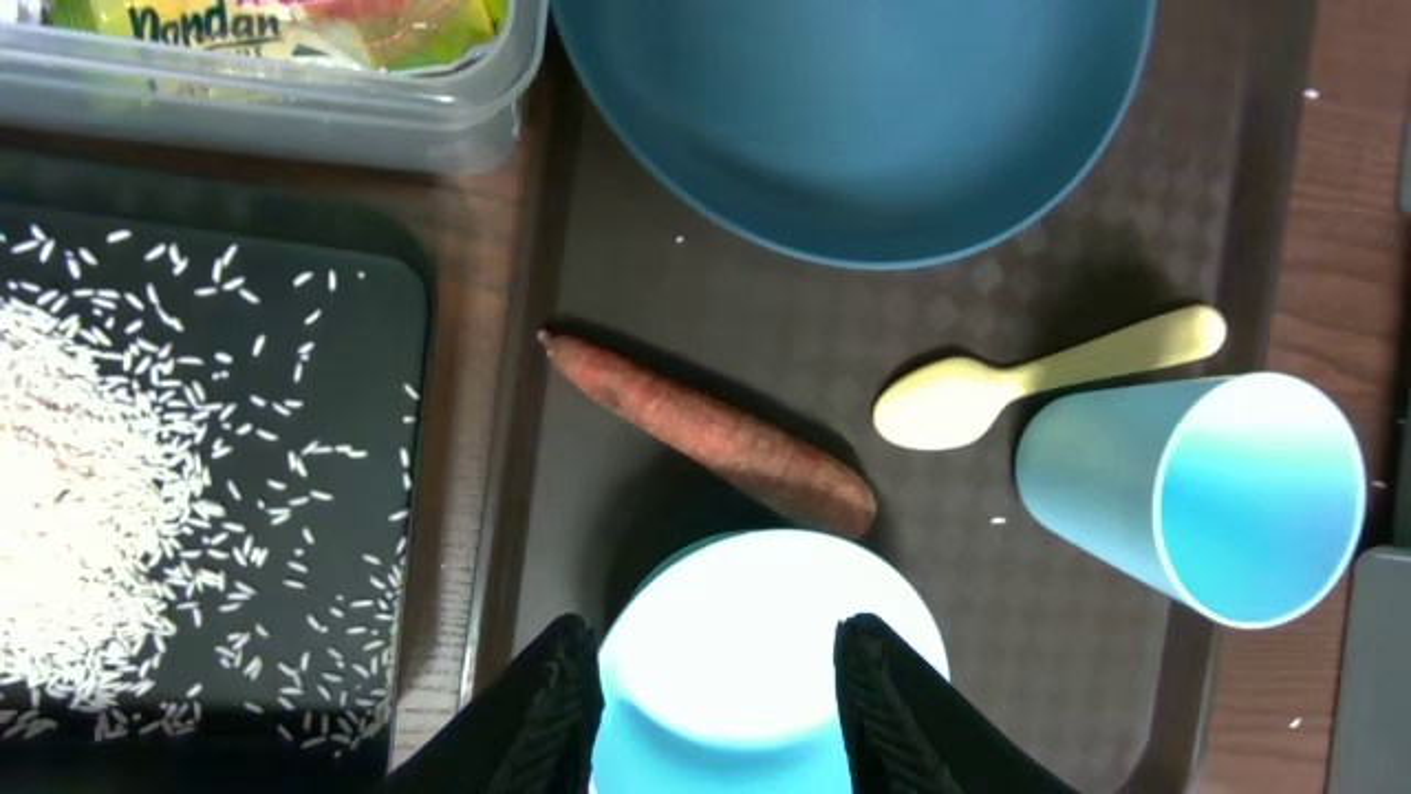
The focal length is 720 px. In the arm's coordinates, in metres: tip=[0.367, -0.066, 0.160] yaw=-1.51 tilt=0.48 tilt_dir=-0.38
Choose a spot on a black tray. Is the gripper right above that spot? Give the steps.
Black tray: pixel (1081, 658)
Where the gripper would land: (606, 481)
Offset right in the picture ≈ 0.199 m
Offset up in the picture ≈ -0.080 m
Picture right, in the arm's axes = (cos(yaw), sin(yaw)) = (cos(-1.51), sin(-1.51)) = (0.061, -0.998)
Picture up, in the arm's axes = (-sin(yaw), cos(yaw)) = (0.998, 0.061)
Move = offset right × picture right + offset up × picture up = 0.199 × (0.061, -0.998) + (-0.080) × (0.998, 0.061) = (-0.068, -0.203) m
New position = tip + move = (0.367, -0.066) + (-0.068, -0.203) = (0.299, -0.269) m
Distance to move = √((-0.068)² + (-0.203)²) = 0.214 m
Lined up (within 0.02 m)? 0.214 ≥ 0.02, so no
